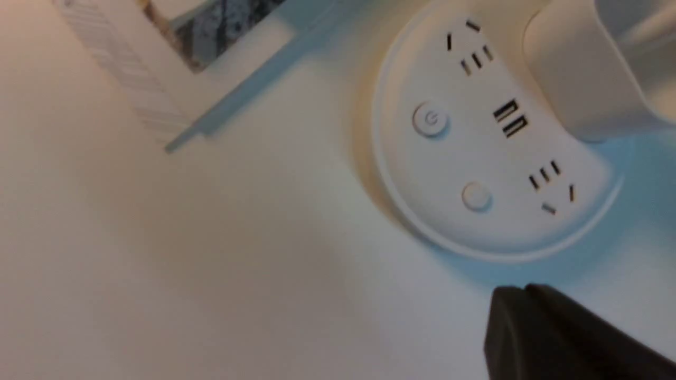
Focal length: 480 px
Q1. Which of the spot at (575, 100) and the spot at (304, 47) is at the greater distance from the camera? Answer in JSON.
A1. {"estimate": "spot at (304, 47)"}

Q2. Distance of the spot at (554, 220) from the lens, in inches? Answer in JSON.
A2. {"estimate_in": 8.9}

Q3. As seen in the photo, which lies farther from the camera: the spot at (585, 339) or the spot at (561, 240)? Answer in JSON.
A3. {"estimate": "spot at (561, 240)"}

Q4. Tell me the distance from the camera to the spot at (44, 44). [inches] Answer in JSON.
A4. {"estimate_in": 8.8}

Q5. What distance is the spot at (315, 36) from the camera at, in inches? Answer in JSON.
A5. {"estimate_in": 9.5}

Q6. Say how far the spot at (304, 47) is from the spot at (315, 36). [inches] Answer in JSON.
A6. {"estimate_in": 0.3}

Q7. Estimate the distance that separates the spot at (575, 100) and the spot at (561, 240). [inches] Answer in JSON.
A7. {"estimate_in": 2.6}

